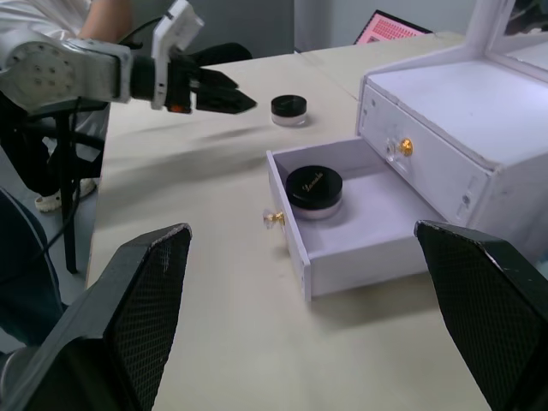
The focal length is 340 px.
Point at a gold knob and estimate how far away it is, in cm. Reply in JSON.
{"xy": [406, 145], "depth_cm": 27.0}
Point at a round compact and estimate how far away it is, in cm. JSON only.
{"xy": [312, 186], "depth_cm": 32.1}
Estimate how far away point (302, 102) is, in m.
0.507
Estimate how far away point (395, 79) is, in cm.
30.8
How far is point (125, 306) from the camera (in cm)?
6.0
